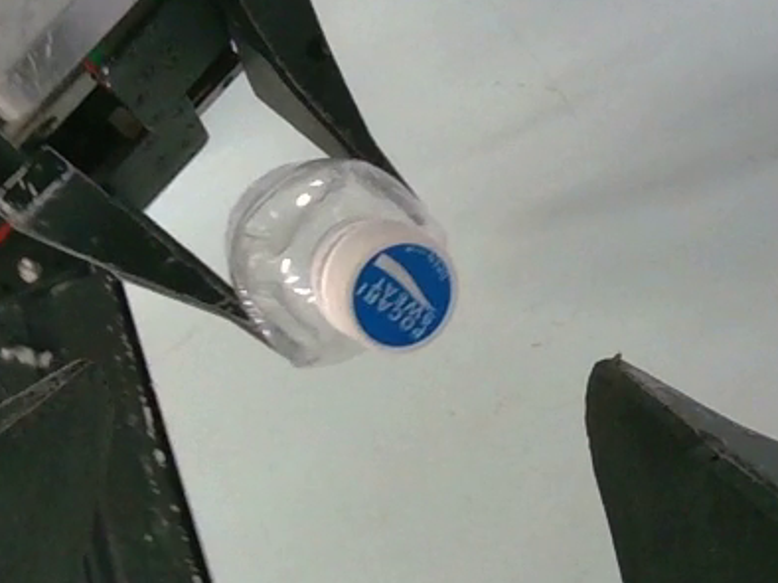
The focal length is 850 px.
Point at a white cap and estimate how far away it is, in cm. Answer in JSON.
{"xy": [386, 281], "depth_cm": 19.3}
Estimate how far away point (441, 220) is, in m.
0.531
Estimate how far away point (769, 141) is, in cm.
51.9
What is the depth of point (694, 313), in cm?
48.4
